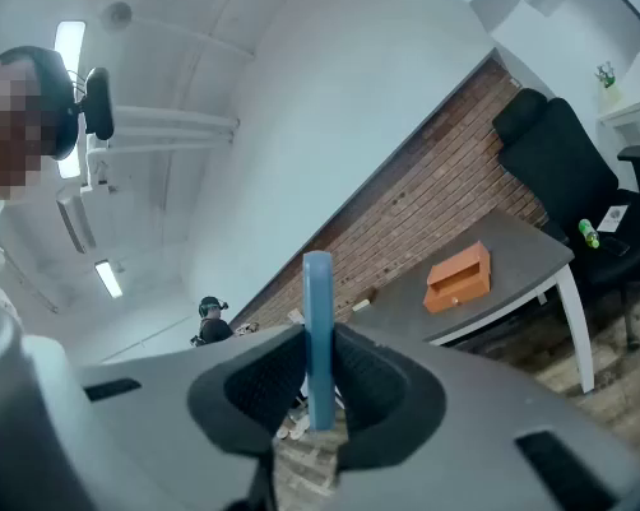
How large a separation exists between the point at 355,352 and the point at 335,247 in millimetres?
1504

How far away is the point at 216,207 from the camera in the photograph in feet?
6.992

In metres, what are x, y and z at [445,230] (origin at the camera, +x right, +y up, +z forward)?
(0.804, 0.147, 1.090)

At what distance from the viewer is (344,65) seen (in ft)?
2.930

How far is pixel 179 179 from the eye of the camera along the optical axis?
1950mm

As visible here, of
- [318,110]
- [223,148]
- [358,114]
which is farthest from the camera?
[223,148]

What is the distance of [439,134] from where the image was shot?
2.960 feet

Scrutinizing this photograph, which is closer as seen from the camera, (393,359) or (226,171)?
(393,359)

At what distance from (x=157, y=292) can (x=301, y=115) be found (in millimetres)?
4413

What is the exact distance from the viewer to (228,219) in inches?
81.18

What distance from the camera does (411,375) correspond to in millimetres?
59

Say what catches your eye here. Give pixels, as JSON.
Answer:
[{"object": "green bottle", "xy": [587, 233]}]

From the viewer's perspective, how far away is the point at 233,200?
190.0 cm

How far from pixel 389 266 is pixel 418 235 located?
325 mm

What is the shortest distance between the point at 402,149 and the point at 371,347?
1.304 meters

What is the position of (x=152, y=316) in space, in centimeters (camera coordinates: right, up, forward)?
(-337.2, -133.4, 312.3)

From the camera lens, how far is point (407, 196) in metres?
1.151

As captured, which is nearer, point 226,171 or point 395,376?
point 395,376
